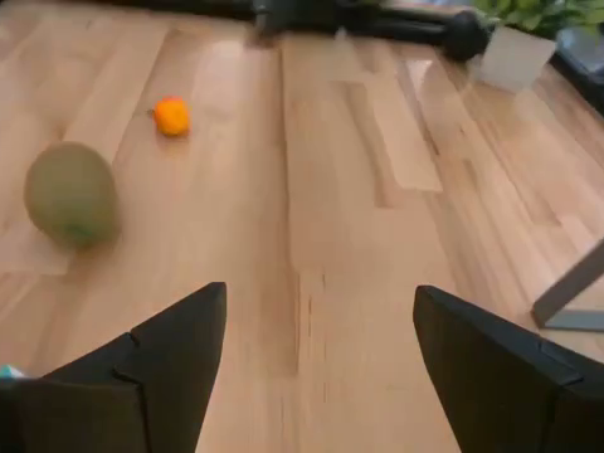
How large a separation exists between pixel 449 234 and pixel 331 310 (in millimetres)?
122

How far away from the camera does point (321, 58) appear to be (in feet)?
1.625

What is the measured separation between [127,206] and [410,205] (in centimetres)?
21.5

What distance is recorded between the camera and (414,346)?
0.808ft

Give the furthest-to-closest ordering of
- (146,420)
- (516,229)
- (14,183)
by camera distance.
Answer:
(516,229)
(14,183)
(146,420)

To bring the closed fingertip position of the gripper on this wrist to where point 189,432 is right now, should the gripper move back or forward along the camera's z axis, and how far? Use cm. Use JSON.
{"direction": "back", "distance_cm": 3.0}

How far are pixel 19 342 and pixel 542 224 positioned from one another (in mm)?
376

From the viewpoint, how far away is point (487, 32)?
0.508m

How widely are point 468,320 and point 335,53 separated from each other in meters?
0.484

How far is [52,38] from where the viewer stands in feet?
1.443

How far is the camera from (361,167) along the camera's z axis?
1.176 feet

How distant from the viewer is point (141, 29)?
1.581ft

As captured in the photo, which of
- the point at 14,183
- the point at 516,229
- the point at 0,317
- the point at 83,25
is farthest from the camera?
the point at 83,25

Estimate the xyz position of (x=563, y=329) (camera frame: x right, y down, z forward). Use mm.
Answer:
(171, 67, 272)

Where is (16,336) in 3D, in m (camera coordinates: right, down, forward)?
(-0.152, 0.059, 0.214)

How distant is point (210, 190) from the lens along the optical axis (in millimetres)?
312

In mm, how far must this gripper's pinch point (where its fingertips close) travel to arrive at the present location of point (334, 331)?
143

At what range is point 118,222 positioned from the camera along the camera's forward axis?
278 millimetres

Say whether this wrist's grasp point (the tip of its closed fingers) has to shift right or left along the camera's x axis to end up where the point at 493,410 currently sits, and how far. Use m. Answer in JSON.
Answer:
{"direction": "right", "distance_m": 0.027}

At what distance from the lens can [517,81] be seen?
492mm

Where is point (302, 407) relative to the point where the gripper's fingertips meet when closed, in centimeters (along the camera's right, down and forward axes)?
(-0.7, 7.4, 10.3)

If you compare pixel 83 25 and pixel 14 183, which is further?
pixel 83 25

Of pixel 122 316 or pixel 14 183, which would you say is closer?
pixel 122 316

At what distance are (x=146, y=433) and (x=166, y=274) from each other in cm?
20.4

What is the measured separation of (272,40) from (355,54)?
0.343ft

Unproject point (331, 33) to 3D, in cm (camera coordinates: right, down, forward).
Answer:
(3.9, -25.6, 54.9)

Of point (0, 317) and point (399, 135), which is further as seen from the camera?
point (399, 135)
